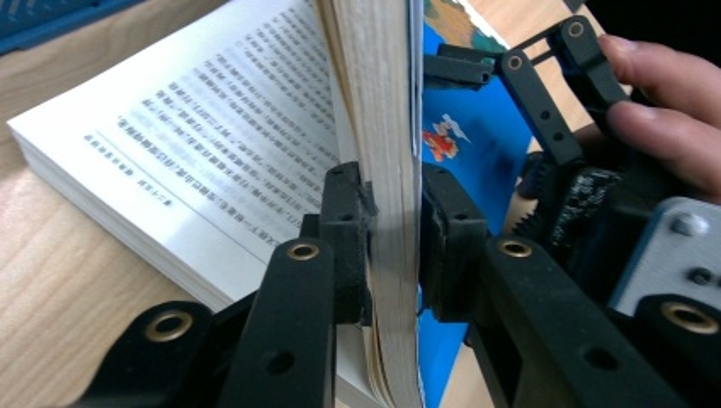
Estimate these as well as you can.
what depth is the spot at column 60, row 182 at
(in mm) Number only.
143
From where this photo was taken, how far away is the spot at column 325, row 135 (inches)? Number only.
8.0
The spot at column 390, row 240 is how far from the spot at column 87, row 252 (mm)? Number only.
123
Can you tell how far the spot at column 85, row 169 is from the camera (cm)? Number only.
14.6
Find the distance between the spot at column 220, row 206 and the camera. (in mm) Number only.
168
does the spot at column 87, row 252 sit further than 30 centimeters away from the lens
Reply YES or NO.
NO
